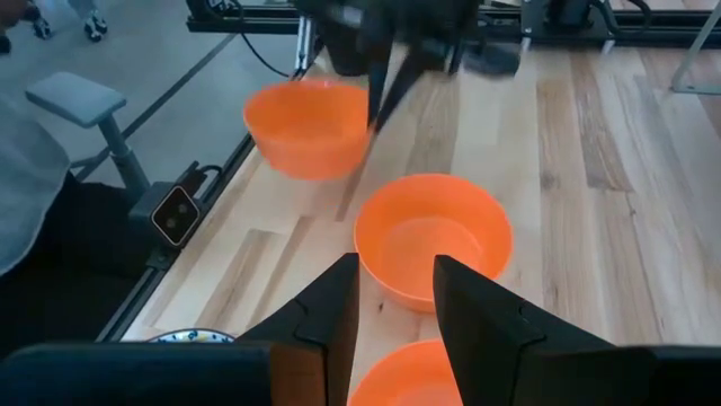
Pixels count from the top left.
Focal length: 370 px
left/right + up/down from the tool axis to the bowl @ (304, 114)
2.6 inches to the left, 0.6 inches up
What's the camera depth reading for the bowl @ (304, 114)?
13.5 inches
